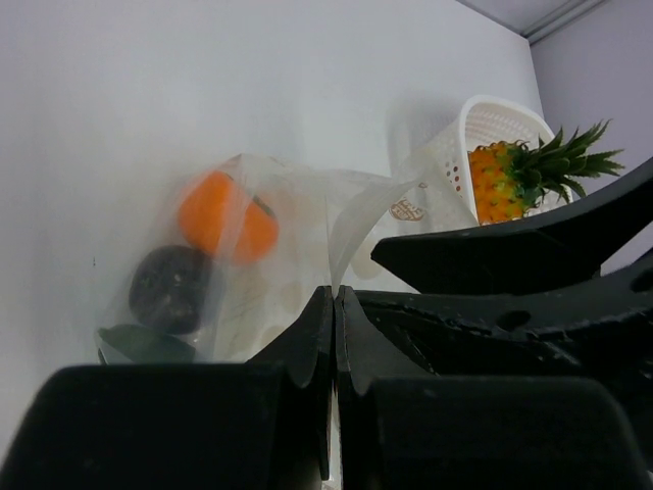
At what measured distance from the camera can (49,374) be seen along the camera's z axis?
0.882 ft

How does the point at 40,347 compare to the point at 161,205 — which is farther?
the point at 161,205

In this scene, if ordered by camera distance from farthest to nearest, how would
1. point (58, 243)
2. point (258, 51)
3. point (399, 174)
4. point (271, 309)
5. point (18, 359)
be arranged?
point (399, 174) → point (258, 51) → point (271, 309) → point (58, 243) → point (18, 359)

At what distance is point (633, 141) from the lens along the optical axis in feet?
2.21

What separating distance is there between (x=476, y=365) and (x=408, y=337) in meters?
0.03

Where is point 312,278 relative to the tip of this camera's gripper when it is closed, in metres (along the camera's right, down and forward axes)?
(-0.019, 0.012, 0.236)

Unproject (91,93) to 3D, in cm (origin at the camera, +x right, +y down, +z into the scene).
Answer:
(-19.3, -12.2, 31.6)

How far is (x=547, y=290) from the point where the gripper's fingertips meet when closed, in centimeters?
8.7

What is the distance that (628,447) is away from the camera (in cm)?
3.1

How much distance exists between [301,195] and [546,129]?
39.1 cm

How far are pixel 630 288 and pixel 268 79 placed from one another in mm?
396

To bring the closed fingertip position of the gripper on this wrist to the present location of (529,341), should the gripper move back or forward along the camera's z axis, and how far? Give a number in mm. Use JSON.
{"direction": "back", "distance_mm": 47}

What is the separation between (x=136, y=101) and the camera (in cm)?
33.5

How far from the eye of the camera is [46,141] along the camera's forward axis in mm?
292

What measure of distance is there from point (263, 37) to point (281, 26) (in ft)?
0.10

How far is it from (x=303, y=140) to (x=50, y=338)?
0.936 feet

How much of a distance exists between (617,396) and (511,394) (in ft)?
0.26

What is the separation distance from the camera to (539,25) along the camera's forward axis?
2.571 feet

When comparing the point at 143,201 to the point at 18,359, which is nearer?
the point at 18,359

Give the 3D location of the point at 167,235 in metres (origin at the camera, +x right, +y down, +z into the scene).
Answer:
(-0.136, -0.009, 0.329)

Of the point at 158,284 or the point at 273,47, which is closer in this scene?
the point at 158,284

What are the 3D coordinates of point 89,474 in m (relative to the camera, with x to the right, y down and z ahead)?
(-0.018, 0.017, 0.030)

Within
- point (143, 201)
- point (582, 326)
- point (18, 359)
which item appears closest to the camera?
point (582, 326)

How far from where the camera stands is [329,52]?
1.545 feet

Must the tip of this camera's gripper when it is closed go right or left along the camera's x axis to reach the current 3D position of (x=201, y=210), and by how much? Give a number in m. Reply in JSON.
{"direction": "left", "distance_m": 0.098}

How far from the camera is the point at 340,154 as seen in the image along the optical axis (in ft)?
1.48

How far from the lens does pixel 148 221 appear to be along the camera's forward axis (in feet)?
1.06
